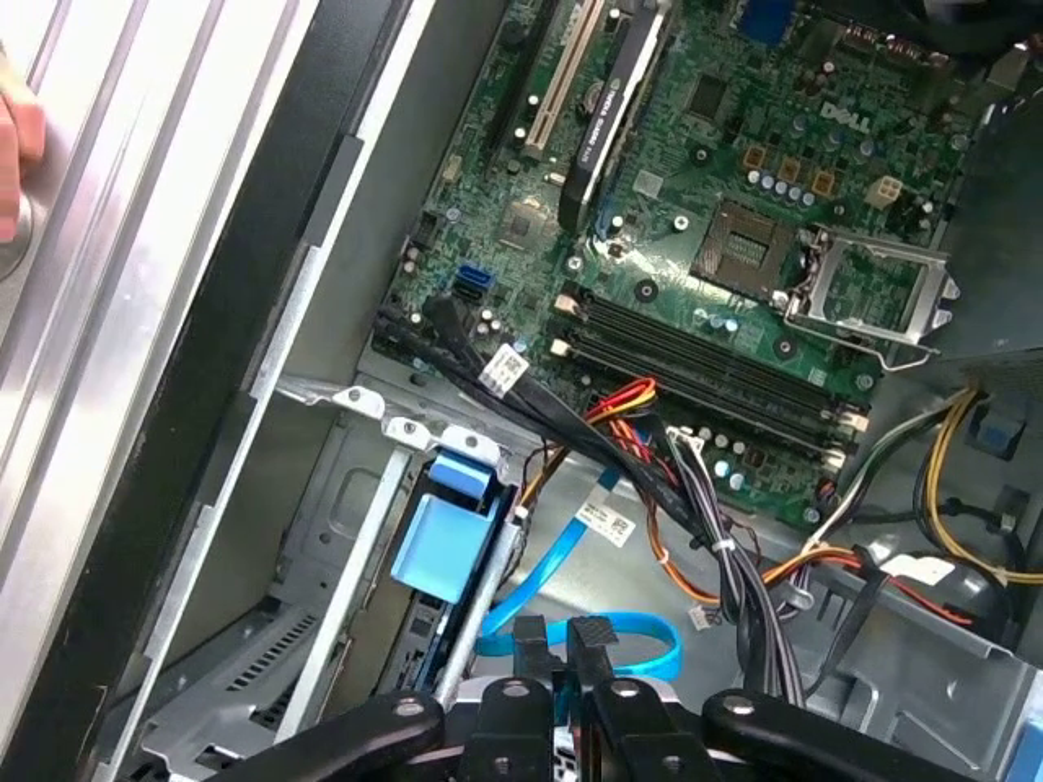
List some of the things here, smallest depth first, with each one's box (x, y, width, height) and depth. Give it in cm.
1. black cable bundle: [667, 438, 138, 267]; 23.3 cm
2. black cable bundle: [375, 297, 331, 247]; 25.4 cm
3. yellow wire: [926, 389, 117, 196]; 30.3 cm
4. metal CPU socket bracket: [774, 230, 186, 141]; 32.0 cm
5. green motherboard: [389, 0, 589, 525]; 32.3 cm

